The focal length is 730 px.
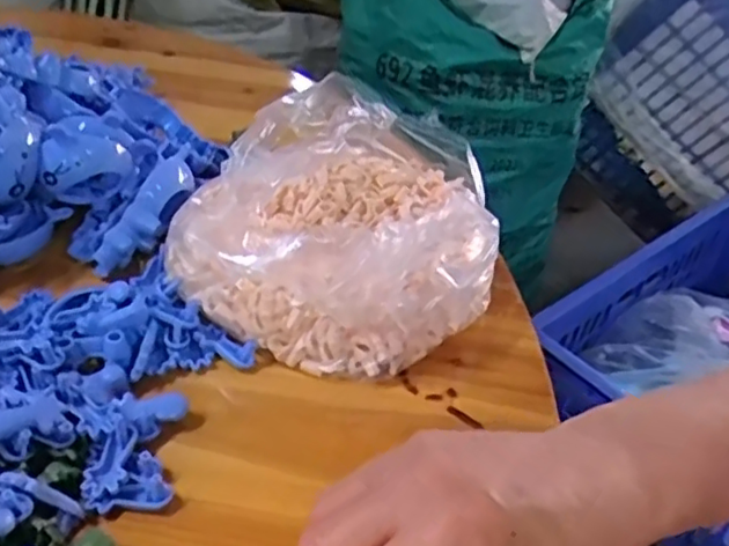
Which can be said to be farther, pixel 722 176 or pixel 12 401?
pixel 722 176

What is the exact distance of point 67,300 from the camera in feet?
1.38

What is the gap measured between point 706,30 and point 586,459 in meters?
1.31

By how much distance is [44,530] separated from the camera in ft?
1.03

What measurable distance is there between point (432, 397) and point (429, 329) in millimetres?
39

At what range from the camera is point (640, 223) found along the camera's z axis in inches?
60.91

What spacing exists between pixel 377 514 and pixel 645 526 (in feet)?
0.30

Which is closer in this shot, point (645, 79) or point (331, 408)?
point (331, 408)

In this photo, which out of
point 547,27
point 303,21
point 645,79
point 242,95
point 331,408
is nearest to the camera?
point 331,408

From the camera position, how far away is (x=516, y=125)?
1071 millimetres

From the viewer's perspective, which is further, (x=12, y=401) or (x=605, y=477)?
(x=12, y=401)

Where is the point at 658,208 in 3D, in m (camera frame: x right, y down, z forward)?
(0.591, -0.129, 1.473)

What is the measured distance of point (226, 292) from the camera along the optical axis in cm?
40.8

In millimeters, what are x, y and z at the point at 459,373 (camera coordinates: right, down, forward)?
(56, 58, 428)

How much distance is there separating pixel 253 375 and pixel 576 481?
8.64 inches

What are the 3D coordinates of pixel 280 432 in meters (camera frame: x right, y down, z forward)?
(-0.044, 0.084, 0.387)

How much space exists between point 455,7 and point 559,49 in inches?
6.29

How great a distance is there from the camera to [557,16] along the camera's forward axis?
1.03 meters

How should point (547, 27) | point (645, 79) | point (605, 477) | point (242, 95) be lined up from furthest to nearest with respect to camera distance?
point (645, 79) > point (547, 27) > point (242, 95) > point (605, 477)

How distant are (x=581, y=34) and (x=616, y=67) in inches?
16.93

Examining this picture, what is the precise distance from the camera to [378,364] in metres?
0.41

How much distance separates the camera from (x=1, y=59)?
48.7cm

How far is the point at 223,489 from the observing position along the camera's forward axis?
1.169ft
